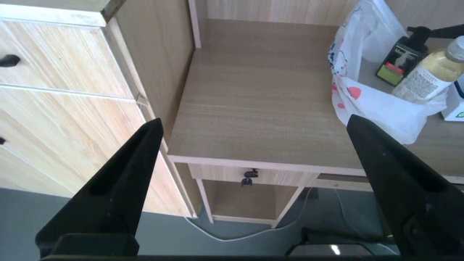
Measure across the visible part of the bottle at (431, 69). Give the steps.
Real span ≈ 6.6 cm
Edge pixels: (423, 59), (446, 87)
Apparent span = √((446 - 423)² + (87 - 59)²) = 36 px
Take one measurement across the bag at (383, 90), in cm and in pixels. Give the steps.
Real span ≈ 27.6 cm
Edge pixels: (339, 28), (416, 137)
Apparent span = √((416 - 339)² + (137 - 28)²) = 133 px
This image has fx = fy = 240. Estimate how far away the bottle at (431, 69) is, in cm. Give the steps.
Depth = focal length × real span / apparent span = 240 × 6.6 / 36 = 44.0 cm
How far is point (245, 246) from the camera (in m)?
1.01
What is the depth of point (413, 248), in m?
0.08
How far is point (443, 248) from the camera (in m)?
0.07
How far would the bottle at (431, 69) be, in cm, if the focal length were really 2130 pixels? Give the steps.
Depth = focal length × real span / apparent span = 2130 × 6.6 / 36 = 390.5 cm
